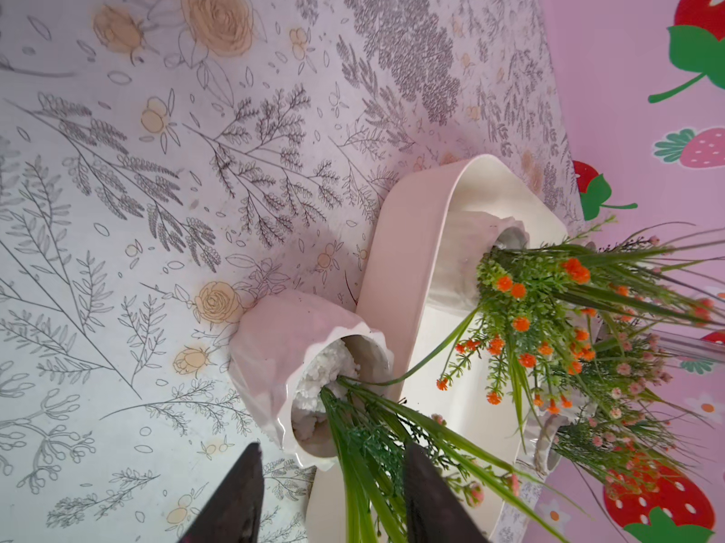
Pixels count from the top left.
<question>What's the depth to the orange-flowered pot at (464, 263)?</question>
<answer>0.247 metres</answer>
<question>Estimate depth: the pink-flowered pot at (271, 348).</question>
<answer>0.166 metres</answer>
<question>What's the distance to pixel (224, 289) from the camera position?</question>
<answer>0.198 metres</answer>
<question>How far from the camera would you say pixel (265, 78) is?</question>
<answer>0.198 metres</answer>
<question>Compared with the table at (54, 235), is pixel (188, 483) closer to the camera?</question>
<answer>no</answer>
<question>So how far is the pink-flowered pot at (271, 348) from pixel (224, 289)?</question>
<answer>0.060 metres</answer>
